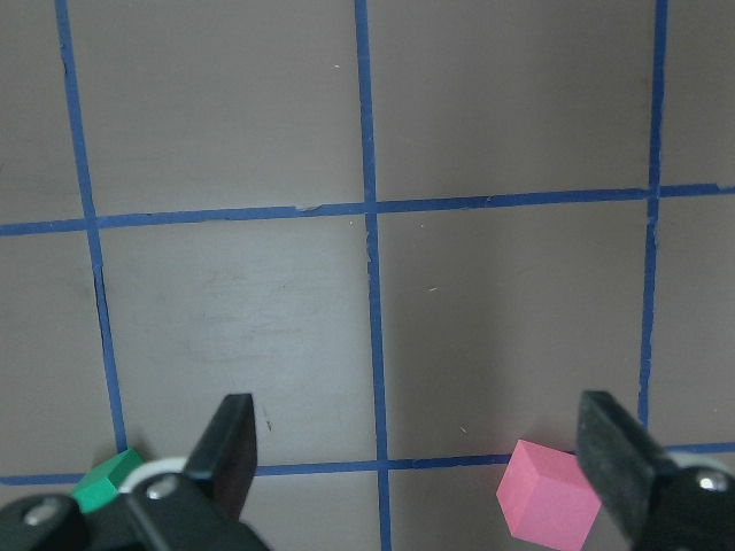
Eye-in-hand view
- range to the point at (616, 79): 43.3 centimeters.
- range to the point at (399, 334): 47.2 centimeters.
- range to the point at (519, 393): 48.2 centimeters.
